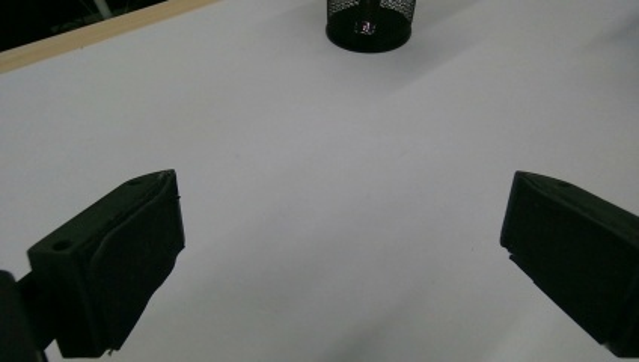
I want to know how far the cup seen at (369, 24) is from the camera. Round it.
28cm.
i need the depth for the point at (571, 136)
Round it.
23cm.
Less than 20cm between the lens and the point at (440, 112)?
No.
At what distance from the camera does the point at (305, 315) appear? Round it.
16cm.
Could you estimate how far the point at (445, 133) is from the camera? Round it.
23cm.
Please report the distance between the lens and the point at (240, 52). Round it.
31cm.
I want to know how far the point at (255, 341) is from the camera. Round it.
15cm.
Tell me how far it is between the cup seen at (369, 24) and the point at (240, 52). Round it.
12cm.
